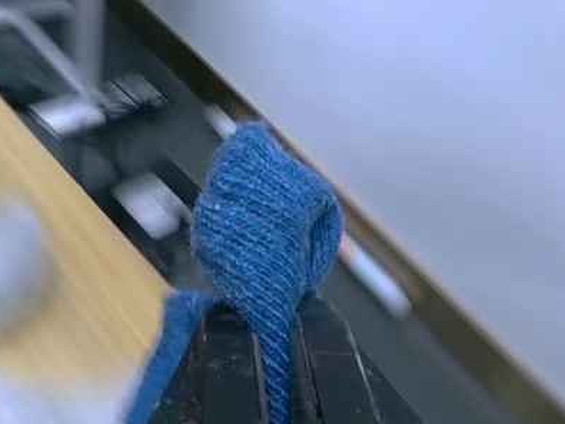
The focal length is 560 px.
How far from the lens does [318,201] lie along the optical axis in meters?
0.10

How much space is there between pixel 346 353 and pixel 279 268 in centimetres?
1.8

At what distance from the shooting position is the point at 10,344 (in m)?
0.21

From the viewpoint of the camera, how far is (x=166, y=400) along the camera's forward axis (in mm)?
70

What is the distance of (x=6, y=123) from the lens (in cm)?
29.8

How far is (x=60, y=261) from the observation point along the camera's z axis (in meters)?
0.24

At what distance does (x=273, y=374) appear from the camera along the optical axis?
8.0 cm

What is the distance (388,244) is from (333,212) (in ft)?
3.41

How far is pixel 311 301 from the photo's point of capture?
92 mm

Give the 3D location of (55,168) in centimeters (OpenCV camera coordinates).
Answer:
(-12.1, -2.3, 28.5)

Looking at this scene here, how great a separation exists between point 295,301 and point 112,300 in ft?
0.57

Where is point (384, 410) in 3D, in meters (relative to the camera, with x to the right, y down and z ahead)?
(0.012, 0.024, 0.069)

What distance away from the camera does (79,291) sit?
0.781ft

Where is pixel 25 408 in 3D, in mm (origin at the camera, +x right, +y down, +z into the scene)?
(-97, 74, 196)

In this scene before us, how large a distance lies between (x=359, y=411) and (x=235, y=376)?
1.6 cm

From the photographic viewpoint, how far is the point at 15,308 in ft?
0.70

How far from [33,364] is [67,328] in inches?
0.83

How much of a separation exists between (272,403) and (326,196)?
0.04 m
